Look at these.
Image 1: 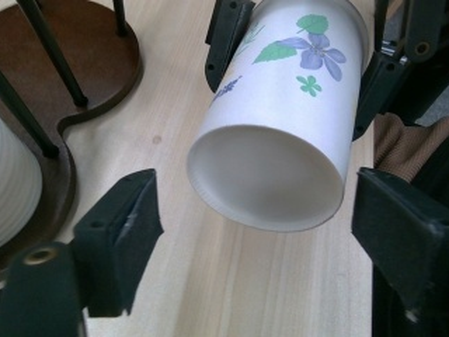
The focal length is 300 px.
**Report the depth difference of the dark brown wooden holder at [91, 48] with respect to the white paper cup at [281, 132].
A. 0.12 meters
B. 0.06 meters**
A. 0.12 meters

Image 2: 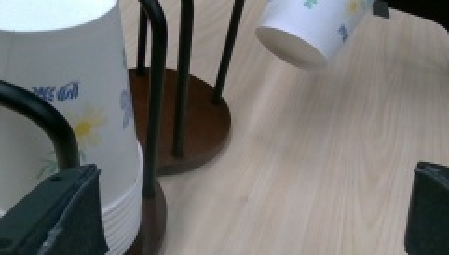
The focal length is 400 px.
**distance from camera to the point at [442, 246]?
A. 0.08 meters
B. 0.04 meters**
A. 0.08 meters

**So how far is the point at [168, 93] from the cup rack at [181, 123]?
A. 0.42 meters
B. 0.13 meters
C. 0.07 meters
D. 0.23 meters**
C. 0.07 meters

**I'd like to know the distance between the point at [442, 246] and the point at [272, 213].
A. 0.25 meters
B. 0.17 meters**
B. 0.17 meters

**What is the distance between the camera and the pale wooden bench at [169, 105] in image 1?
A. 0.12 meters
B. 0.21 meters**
B. 0.21 meters

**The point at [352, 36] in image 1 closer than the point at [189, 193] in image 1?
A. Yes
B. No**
A. Yes

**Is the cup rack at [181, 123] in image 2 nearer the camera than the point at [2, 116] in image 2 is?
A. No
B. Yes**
A. No

